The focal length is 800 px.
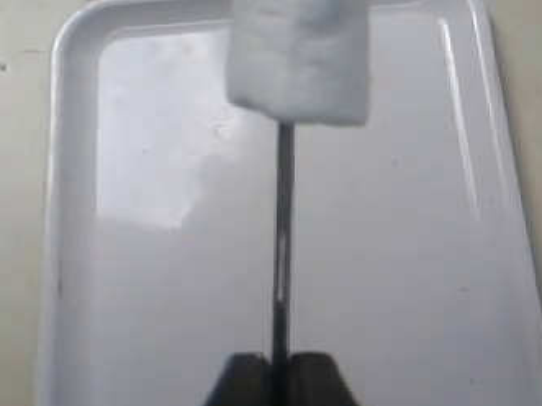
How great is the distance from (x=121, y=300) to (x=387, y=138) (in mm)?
124

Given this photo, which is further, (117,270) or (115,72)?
(115,72)

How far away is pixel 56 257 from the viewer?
31.6 centimetres

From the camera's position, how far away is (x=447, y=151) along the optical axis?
1.057 feet

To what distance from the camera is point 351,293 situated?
0.31 meters

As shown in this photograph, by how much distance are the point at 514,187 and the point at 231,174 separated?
0.11 meters

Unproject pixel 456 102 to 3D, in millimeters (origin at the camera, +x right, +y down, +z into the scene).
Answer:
(75, -41, 327)

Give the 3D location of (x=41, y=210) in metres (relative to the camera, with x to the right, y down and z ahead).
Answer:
(-0.092, 0.003, 0.328)

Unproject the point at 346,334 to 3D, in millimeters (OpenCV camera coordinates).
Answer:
(29, 50, 305)

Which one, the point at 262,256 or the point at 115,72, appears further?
the point at 115,72

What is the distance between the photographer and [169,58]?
343 mm

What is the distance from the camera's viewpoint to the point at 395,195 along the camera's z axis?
1.045 ft

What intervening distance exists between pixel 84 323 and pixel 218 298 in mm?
52

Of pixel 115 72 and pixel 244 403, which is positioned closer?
pixel 244 403

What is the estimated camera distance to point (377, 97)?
33.1cm

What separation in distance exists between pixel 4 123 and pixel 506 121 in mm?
206

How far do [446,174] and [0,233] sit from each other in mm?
180

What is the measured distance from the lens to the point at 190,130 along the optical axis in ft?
1.09

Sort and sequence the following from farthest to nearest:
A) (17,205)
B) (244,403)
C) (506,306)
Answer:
1. (17,205)
2. (506,306)
3. (244,403)

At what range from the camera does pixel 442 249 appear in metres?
0.31

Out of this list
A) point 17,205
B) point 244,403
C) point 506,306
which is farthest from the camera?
point 17,205

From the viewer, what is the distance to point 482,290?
1.002ft

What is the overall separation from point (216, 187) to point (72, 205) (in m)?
0.06
